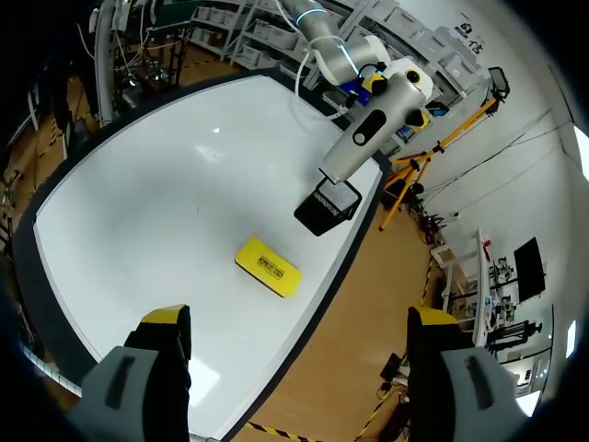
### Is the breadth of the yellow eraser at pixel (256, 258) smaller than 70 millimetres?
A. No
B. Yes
B. Yes

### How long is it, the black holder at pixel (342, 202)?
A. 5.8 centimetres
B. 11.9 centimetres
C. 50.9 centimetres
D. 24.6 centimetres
B. 11.9 centimetres

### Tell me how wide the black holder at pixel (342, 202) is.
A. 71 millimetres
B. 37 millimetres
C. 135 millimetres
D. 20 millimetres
A. 71 millimetres

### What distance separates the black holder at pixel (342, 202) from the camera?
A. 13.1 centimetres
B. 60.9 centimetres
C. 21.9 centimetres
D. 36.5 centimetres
D. 36.5 centimetres

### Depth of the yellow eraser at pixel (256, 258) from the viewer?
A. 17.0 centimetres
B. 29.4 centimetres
B. 29.4 centimetres

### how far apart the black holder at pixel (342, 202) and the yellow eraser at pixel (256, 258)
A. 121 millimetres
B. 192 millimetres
B. 192 millimetres

